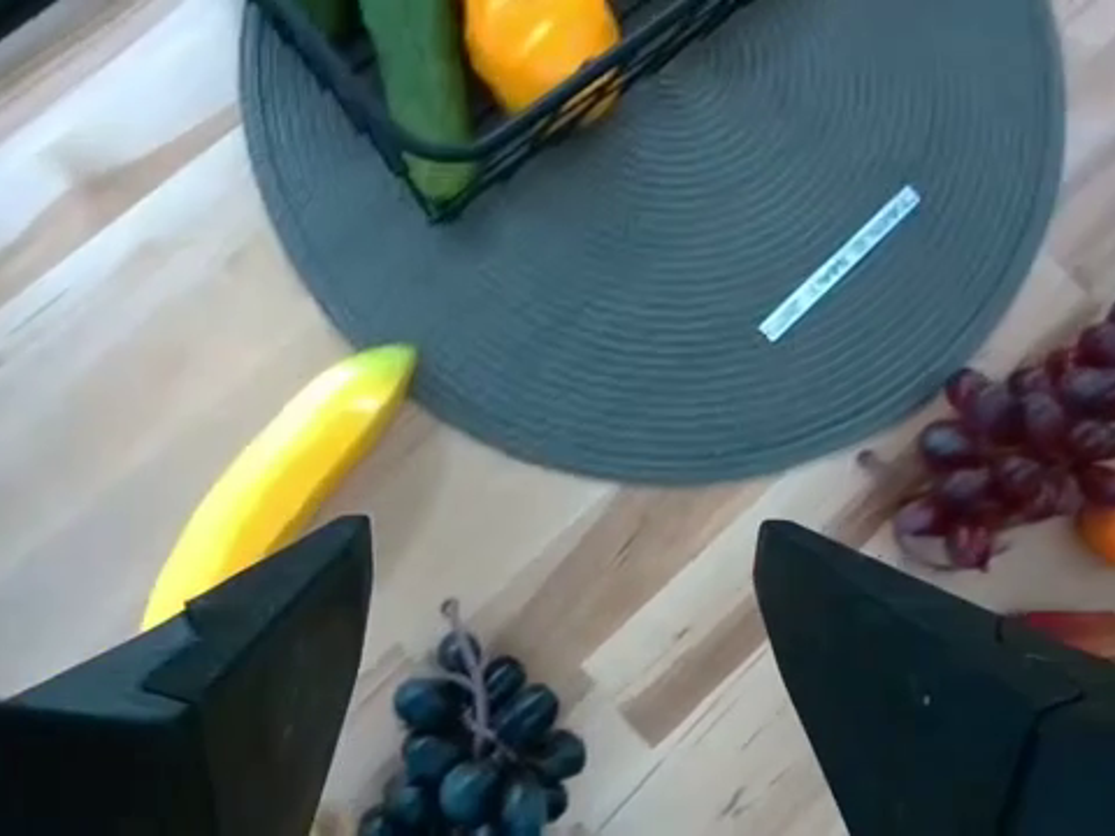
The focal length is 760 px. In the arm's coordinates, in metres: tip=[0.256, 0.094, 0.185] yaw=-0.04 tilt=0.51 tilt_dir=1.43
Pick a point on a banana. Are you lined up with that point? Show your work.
Banana: at (282, 477)
Spot straight below the gripper: (510, 549)
Gap right in the image: about -0.084 m
Gap up in the image: about 0.026 m
Image right, in the arm's axes = (cos(yaw), sin(yaw)) = (cos(-0.04), sin(-0.04)) = (0.999, -0.040)
Image up, in the arm's axes = (-sin(yaw), cos(yaw)) = (0.040, 0.999)
Move = gap right * image right + gap up * image up = -0.084 * (0.999, -0.040) + 0.026 * (0.040, 0.999) = (-0.083, 0.029) m
Goal = tip + move = (0.256, 0.094) + (-0.083, 0.029) = (0.173, 0.123) m
Length of the move = sqrt((-0.083)^2 + 0.029^2) = 0.088 m
Lined up (within 0.02 m)? 0.088 >= 0.02, so no
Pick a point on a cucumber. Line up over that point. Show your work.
Cucumber: at (409, 56)
Spot straight below the gripper: (510, 549)
Gap right in the image: about -0.040 m
Gap up in the image: about 0.186 m
Image right, in the arm's axes = (cos(yaw), sin(yaw)) = (cos(-0.04), sin(-0.04)) = (0.999, -0.040)
Image up, in the arm's axes = (-sin(yaw), cos(yaw)) = (0.040, 0.999)
Move = gap right * image right + gap up * image up = -0.040 * (0.999, -0.040) + 0.186 * (0.040, 0.999) = (-0.033, 0.187) m
Goal = tip + move = (0.256, 0.094) + (-0.033, 0.187) = (0.223, 0.281) m
Length of the move = sqrt((-0.033)^2 + 0.187^2) = 0.190 m
Already lined up (within 0.02 m)? 0.190 >= 0.02, so no
